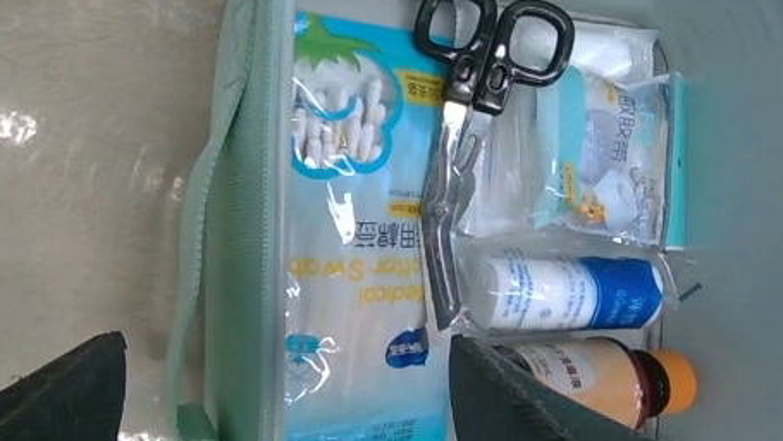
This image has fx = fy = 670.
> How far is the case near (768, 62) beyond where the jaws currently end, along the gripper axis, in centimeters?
15.1
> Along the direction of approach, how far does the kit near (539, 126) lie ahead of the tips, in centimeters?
12.8
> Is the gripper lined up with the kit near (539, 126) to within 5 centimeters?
No.
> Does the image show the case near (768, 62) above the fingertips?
Yes.
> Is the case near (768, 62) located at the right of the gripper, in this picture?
Yes.
